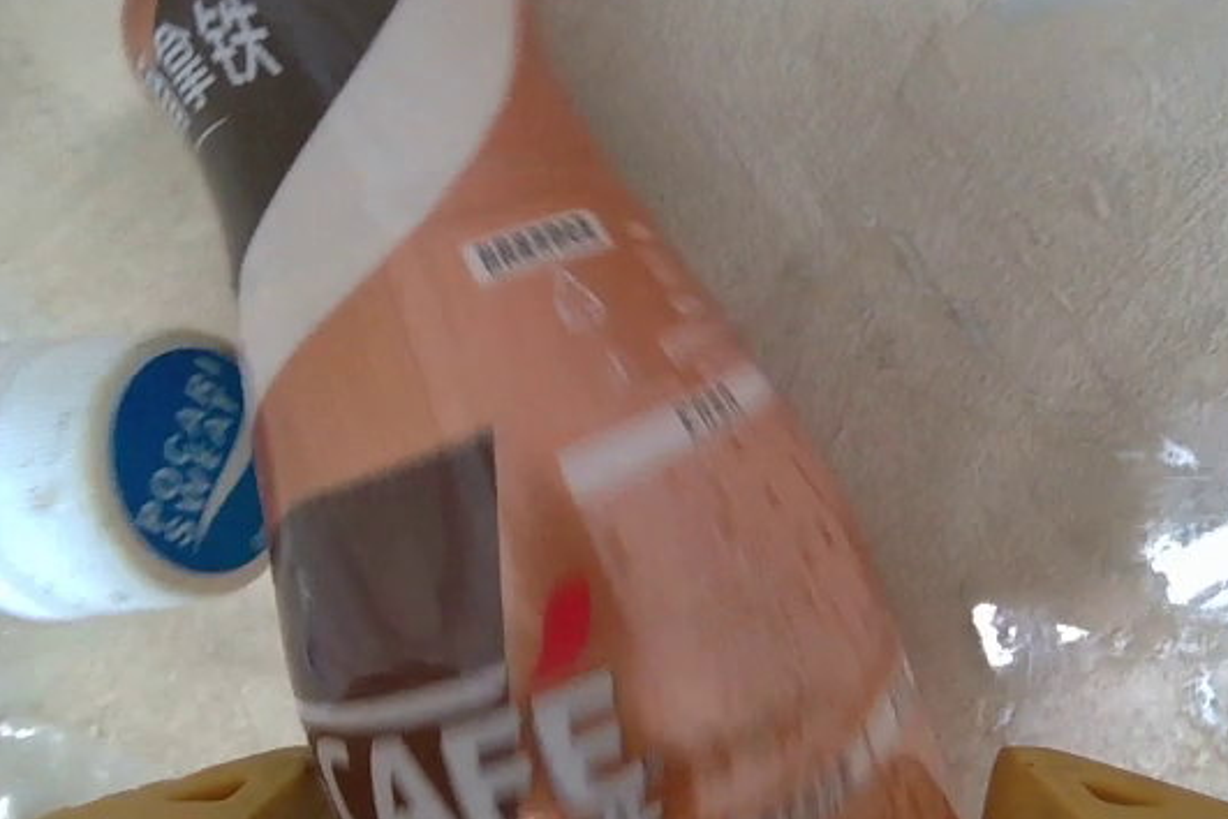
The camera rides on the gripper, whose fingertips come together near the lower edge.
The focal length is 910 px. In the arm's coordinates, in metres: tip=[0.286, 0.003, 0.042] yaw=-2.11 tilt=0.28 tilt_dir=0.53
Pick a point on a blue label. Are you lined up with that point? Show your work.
Blue label: pixel (183, 426)
Spot straight below the gripper: (665, 790)
Gap right in the picture ≈ -0.052 m
Gap up in the picture ≈ 0.036 m
Picture right, in the arm's axes = (cos(yaw), sin(yaw)) = (cos(-2.11), sin(-2.11)) = (-0.513, -0.858)
Picture up, in the arm's axes = (-sin(yaw), cos(yaw)) = (0.858, -0.513)
Move = gap right × picture right + gap up × picture up = -0.052 × (-0.513, -0.858) + 0.036 × (0.858, -0.513) = (0.058, 0.026) m
Target = tip + move = (0.286, 0.003) + (0.058, 0.026) = (0.344, 0.029) m
Length of the move = √(0.058² + 0.026²) = 0.064 m
Lined up (within 0.02 m)? 0.064 ≥ 0.02, so no
